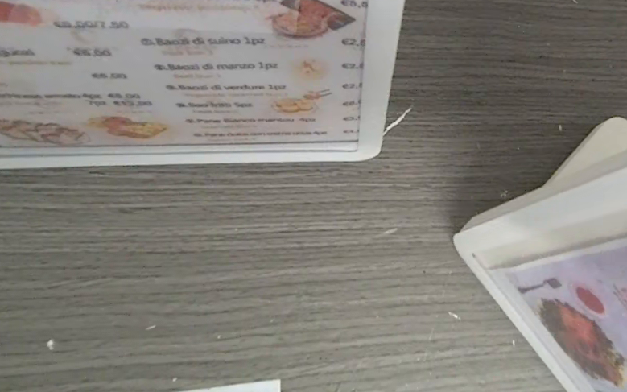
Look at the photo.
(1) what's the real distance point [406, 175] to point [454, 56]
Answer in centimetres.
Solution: 5.8
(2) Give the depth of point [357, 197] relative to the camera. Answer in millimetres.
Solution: 245
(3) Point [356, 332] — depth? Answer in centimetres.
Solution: 24.3
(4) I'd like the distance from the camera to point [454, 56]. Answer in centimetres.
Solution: 24.6
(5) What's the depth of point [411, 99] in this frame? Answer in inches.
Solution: 9.7
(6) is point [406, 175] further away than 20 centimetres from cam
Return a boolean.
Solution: true
